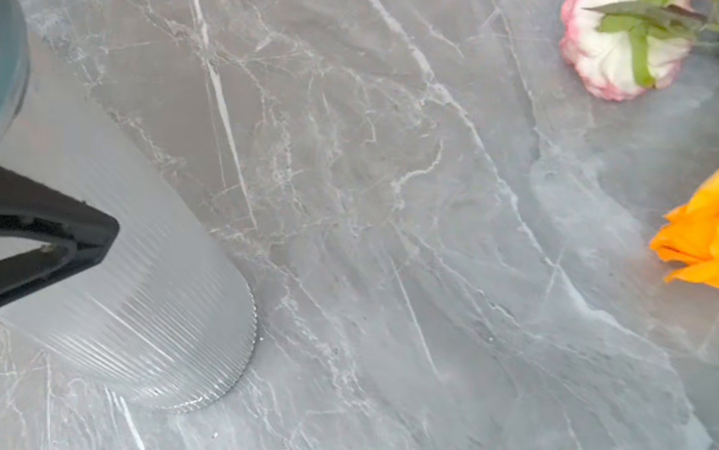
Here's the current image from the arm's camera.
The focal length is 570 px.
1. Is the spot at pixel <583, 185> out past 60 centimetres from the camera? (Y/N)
N.
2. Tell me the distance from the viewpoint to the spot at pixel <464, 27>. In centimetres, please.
It's 39 centimetres away.
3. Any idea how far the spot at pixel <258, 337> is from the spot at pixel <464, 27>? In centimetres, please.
It comes to 23 centimetres.
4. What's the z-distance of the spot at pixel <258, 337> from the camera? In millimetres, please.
Roughly 295 millimetres from the viewpoint.
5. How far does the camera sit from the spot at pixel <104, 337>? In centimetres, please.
The camera is 19 centimetres from the spot at pixel <104, 337>.
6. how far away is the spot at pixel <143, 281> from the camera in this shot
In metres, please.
Maybe 0.19 metres.
